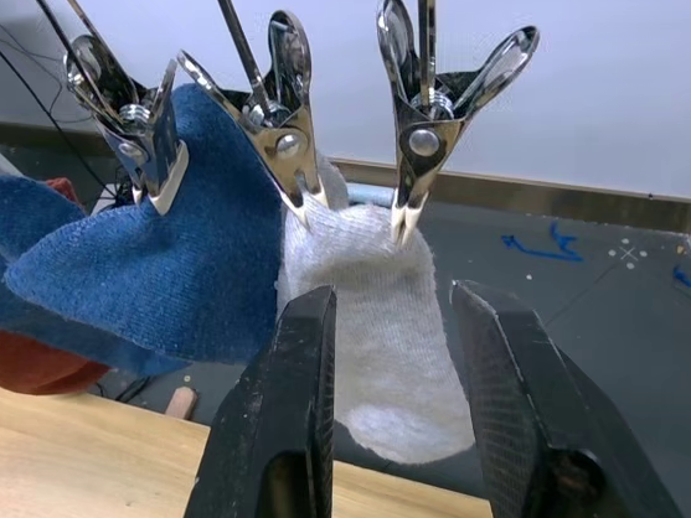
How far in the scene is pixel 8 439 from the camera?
33.4cm

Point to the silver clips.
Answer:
(422,127)

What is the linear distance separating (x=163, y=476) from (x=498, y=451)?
0.294 metres

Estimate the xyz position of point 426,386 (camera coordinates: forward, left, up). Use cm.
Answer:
(14.9, -2.5, -3.9)

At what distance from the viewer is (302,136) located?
10.7 cm

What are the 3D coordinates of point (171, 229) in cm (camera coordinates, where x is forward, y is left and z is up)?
(16.2, 5.7, 1.0)

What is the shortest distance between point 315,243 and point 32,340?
0.237 meters

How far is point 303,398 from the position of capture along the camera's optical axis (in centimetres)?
6.5

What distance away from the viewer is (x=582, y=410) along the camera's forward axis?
62mm

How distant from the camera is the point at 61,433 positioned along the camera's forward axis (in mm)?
332

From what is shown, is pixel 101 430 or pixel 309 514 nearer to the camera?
pixel 309 514

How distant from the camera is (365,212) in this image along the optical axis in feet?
0.376

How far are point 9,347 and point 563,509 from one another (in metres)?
0.300

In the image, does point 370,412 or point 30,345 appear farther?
point 30,345

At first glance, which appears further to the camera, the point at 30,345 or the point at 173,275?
the point at 30,345

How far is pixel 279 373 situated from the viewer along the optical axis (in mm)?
69

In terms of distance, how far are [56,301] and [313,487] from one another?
0.121m

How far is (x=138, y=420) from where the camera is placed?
1.093ft
